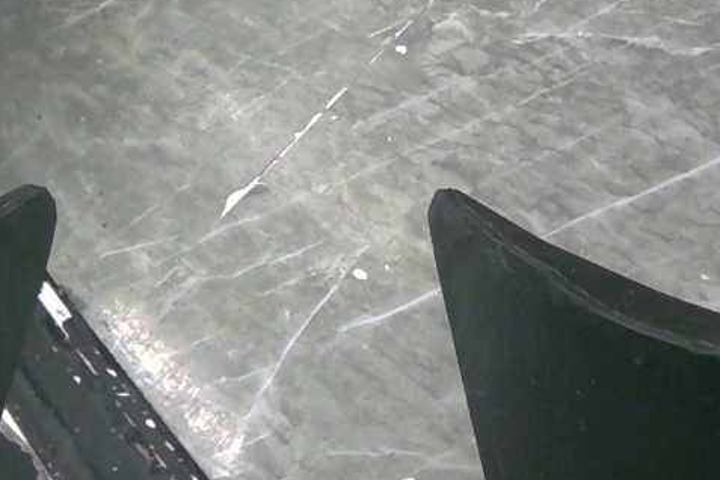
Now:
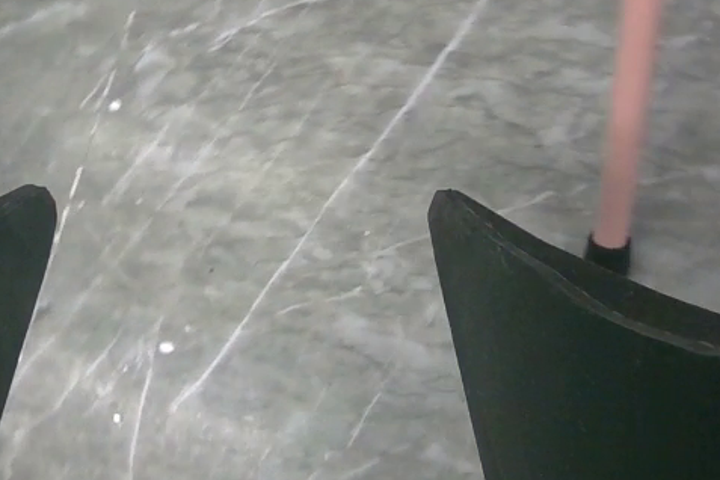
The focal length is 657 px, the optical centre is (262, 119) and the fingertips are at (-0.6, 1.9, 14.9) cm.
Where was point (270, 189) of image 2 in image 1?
[519, 185]
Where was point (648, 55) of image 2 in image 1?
out of view
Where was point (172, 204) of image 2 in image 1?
[419, 156]
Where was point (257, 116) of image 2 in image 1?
[533, 118]
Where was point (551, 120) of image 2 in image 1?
out of view
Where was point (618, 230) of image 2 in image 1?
out of view
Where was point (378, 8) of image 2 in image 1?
[696, 75]
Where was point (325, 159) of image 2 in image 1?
[585, 183]
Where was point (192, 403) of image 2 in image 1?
[363, 333]
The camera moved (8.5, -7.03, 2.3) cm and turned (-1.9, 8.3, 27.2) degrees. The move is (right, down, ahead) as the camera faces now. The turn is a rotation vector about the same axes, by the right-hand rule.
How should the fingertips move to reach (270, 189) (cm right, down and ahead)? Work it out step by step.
Same point in image 1: (519, 185)
Lens distortion: small
Without the rotation = (519, 185) rotated by (1.9, -8.3, -27.2) degrees = (414, 64)
Parallax in x = 414 - 270 = 144 px
Pixels from centre = 414 - 262 = 152 px
Depth = (focal length * move right - pixels from centre * move ahead) / parallax = (657 * 8.5 - 152 * 2.3) / 144 = (5584.5 - 349.6) / 144 = 5234.9 / 144 = 36.4 cm
Right of the camera = (x - centre x) * depth / focal length = (270 - 262) * 36.4 / 657 = 0.4 cm
Down from the camera = (y - centre y) * depth / focal length = (189 - 119) * 36.4 / 657 = 3.9 cm
From the fingertips = (right, down, depth) - fingertips = (0.4, 3.9, 36.4) - (-0.6, 1.9, 14.9) = (1.0, 2.0, 21.5) cm
Would the fingertips close on that exact spot? no
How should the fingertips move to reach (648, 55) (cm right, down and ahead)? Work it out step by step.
Same point in image 1: out of view, so can't triangulate
Depth by eye: about 23.9 cm
Right of the camera: about 14.2 cm
Down from the camera: about -2.4 cm
From the fingertips = (right, down, depth) - fingertips = (14.2, -2.4, 23.9) - (-0.6, 1.9, 14.9) = (14.8, -4.3, 9.0) cm
Would the fingertips close on that exact spot? no
